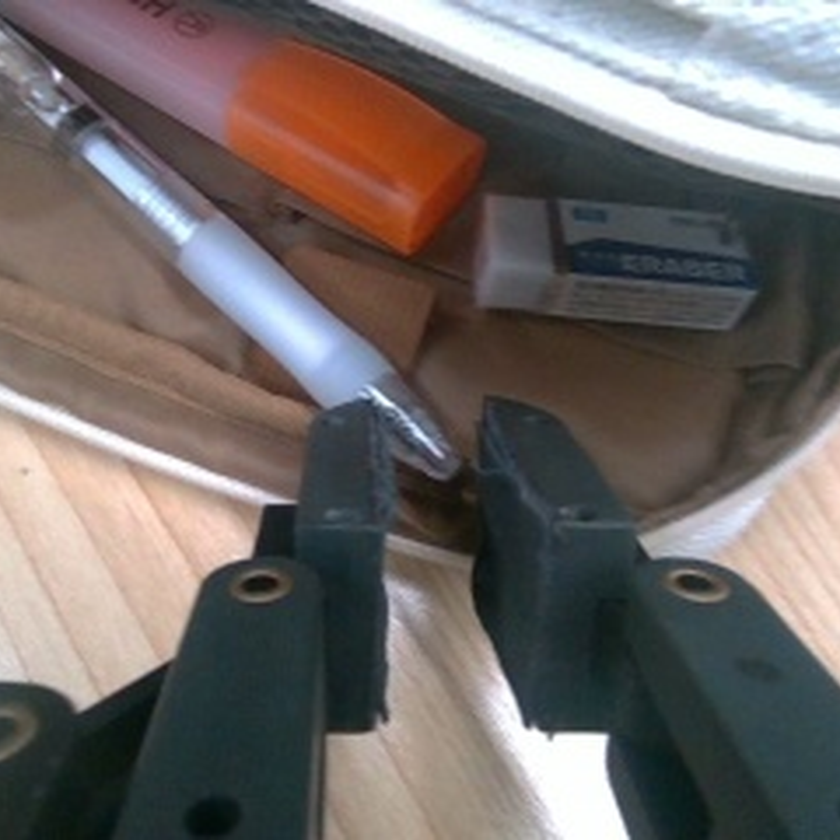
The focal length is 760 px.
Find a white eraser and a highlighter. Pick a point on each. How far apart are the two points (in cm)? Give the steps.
White eraser: at (596, 260), depth ~ 12.4 cm
Highlighter: at (309, 117), depth ~ 13.0 cm
Difference across the image ~ 5.4 cm
Depth difference = 13.0 - 12.4 = 0.6 cm
Total distance = sqrt(difference across the image**2 + depth difference**2) = sqrt(5.4**2 + 0.6**2) = 5.4 cm
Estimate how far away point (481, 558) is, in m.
0.092
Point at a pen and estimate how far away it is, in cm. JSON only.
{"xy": [334, 362], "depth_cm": 10.3}
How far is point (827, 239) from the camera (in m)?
0.129
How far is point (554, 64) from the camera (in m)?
0.071
